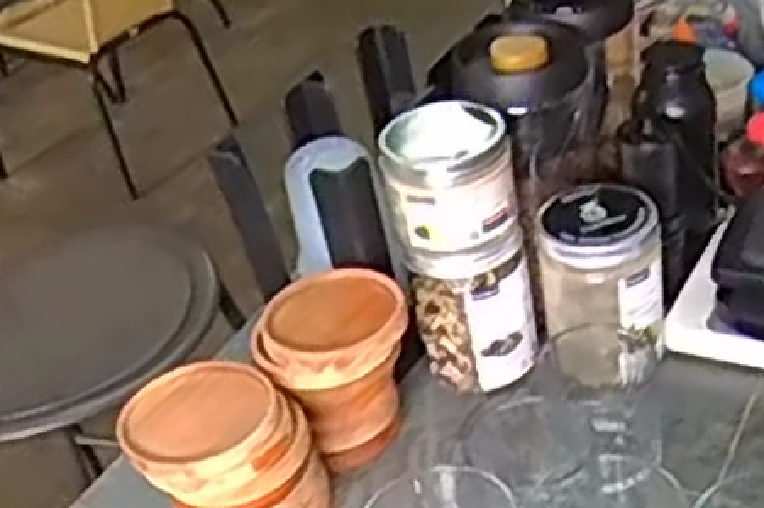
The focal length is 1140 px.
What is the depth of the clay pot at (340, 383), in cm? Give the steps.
Opposite edges: (335, 269), (335, 473)
True size ≈ 14.8 cm
Size in pixels = 473 − 269 = 204 px
Depth = focal length × true size ÷ size in pixels = 1140 × 14.8 ÷ 204 = 82.7 cm
